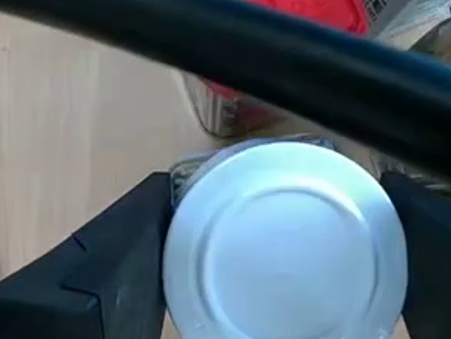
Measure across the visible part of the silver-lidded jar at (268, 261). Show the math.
Physical size ≈ 4.0 cm
Opposite edges: (163, 261), (407, 261)
Size in the image = 407 - 163 = 244 px
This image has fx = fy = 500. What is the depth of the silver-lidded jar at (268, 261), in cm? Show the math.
Depth = focal length × physical size / size in the image = 500 × 4.0 / 244 = 8.2 cm
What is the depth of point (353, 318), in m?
0.082
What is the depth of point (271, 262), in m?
0.081
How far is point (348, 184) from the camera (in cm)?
8.2
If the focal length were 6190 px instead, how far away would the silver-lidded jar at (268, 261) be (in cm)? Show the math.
Depth = focal length × physical size / size in the image = 6190 × 4.0 / 244 = 101.5 cm
